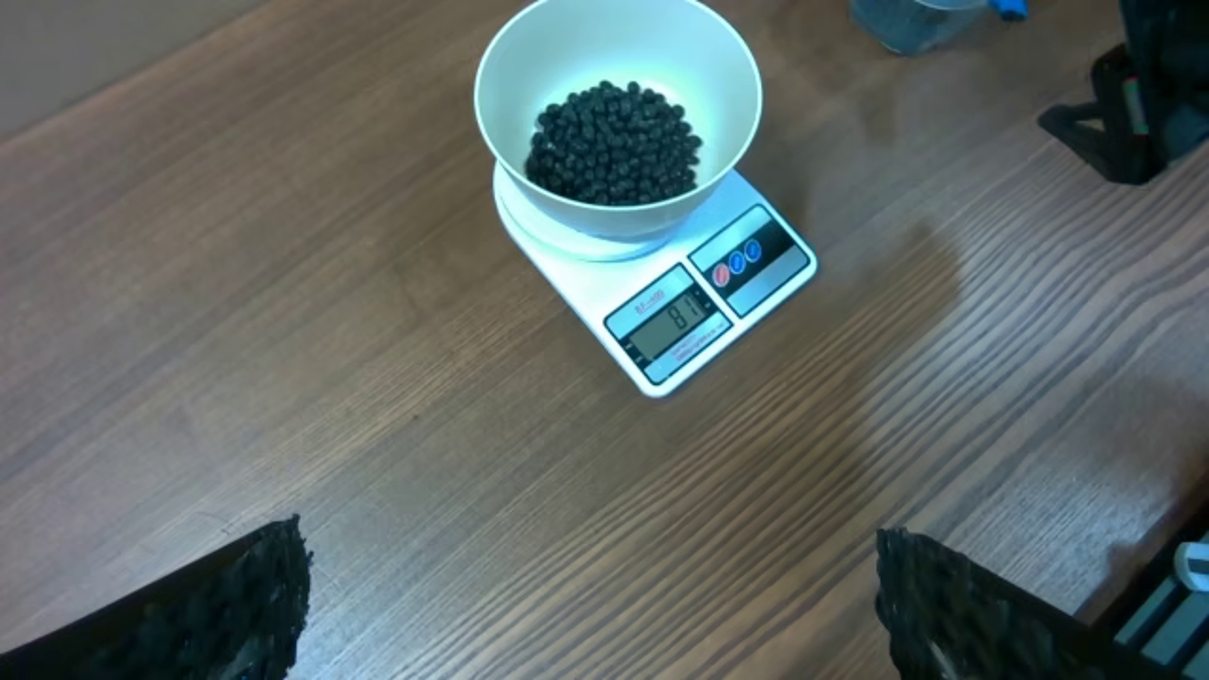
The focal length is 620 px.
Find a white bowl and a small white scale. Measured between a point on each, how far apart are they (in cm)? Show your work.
White bowl: at (573, 44), depth ~ 40.0 cm
Small white scale: at (673, 293), depth ~ 39.8 cm
Difference in the image plane ~ 17.6 cm
Depth difference = 40.0 - 39.8 = 0.2 cm
Total distance = sqrt(difference in the image plane**2 + depth difference**2) = sqrt(17.6**2 + 0.2**2) = 17.6 cm
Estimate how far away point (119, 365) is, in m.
0.408
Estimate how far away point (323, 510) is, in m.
0.376
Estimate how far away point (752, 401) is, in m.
0.396
